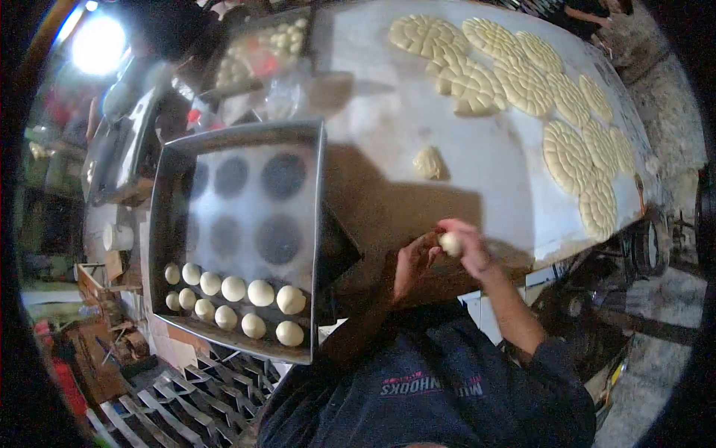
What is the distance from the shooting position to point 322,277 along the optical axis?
432mm

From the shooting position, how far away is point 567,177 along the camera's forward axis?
509 millimetres

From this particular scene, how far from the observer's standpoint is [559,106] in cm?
54.4

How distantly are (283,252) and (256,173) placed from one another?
0.162 meters

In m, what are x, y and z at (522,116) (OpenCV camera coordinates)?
(0.500, -0.331, 0.543)

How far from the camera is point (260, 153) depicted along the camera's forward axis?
0.402m

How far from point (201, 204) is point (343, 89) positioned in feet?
1.577

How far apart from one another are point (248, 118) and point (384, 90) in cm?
40.7

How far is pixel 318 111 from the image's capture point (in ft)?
1.877

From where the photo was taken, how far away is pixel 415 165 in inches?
21.04

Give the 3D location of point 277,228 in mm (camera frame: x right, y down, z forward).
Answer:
(-154, 14, 383)

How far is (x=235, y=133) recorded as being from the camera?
0.405m

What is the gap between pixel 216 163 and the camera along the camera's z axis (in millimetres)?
403

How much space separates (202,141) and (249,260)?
0.301m

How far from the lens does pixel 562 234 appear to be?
502mm

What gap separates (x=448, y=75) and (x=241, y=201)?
0.650 meters

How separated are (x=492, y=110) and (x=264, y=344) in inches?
31.86

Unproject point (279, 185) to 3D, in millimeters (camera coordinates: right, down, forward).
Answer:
(-156, -64, 394)
